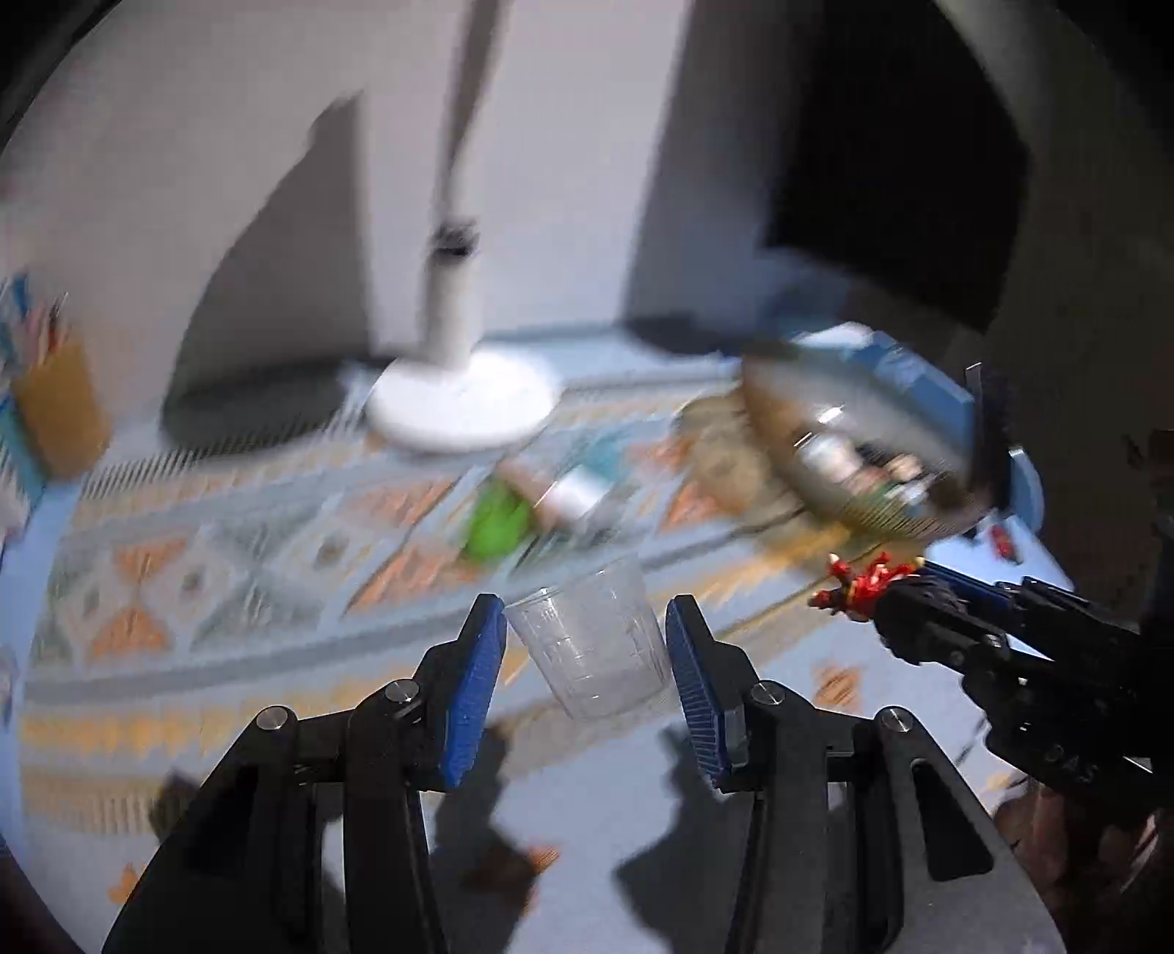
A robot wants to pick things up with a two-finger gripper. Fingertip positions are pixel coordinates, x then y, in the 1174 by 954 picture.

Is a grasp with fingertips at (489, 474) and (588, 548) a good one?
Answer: Yes

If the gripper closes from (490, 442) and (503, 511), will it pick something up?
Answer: No

